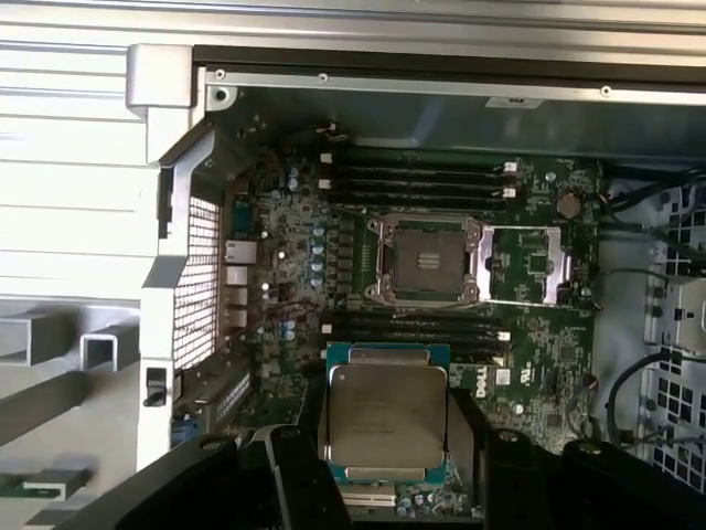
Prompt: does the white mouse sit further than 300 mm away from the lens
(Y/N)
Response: Not visible.

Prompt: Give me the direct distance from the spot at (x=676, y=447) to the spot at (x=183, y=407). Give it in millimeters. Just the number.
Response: 380

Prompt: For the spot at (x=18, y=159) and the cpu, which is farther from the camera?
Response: spot at (x=18, y=159)

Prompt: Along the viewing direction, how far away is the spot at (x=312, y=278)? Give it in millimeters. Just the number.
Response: 360

